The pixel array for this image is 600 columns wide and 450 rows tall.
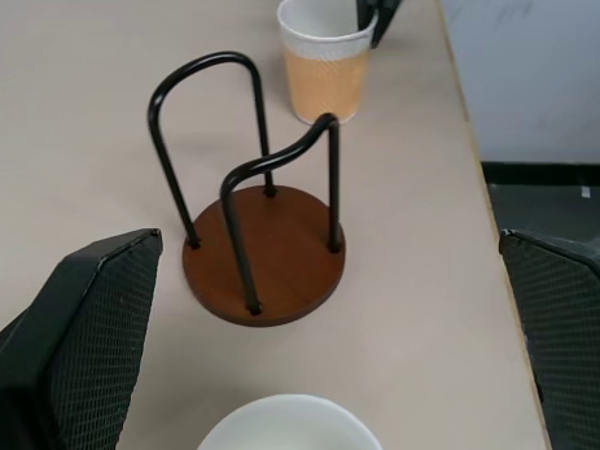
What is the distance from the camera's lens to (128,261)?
0.280 ft

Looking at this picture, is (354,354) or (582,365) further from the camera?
(354,354)

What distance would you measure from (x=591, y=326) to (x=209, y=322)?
244 mm

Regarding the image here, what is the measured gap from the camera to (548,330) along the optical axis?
0.089m

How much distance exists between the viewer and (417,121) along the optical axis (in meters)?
0.384

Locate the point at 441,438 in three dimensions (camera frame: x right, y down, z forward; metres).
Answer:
(0.068, 0.104, 0.254)

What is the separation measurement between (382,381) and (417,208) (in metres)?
0.118

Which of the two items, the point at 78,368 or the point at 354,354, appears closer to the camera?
the point at 78,368

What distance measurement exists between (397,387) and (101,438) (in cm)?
21.8

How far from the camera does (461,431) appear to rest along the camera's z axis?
10.05 inches

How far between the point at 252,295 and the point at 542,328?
195 millimetres

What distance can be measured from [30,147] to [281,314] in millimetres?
255

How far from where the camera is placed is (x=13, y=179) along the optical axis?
1.221ft

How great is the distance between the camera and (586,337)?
0.256 feet

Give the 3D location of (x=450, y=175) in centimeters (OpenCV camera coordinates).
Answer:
(10.2, -3.4, 35.1)

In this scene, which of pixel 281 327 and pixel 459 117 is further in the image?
pixel 459 117

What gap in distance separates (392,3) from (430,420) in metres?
0.265

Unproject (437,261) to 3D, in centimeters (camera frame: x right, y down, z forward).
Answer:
(8.2, 2.1, 31.1)

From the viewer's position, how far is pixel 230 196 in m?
0.223

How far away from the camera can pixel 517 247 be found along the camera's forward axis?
99 mm

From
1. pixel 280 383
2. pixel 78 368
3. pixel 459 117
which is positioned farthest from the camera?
pixel 459 117

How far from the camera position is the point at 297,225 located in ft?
1.054

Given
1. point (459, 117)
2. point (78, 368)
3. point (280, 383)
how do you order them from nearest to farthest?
point (78, 368)
point (280, 383)
point (459, 117)
